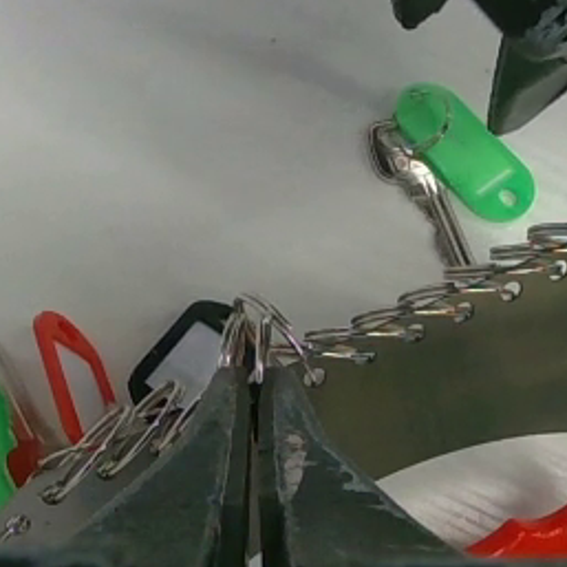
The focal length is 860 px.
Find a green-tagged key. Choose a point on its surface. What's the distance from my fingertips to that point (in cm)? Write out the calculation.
Where the fingertips would meet: pixel (255, 385), depth: about 14.9 cm
Green-tagged key: pixel (448, 137), depth: about 24.3 cm
Forward = object depth - fingertip depth = 24.3 - 14.9 = 9.4 cm
Right of the fingertips: about 5.3 cm
Down from the fingertips: about -5.8 cm
Distance = sqrt(forward^2 + right^2 + down^2) = sqrt(9.4^2 + 5.3^2 + (-5.8)^2) = 12.3 cm
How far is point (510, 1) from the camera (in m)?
0.112
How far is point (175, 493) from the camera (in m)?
0.090
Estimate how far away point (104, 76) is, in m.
0.246
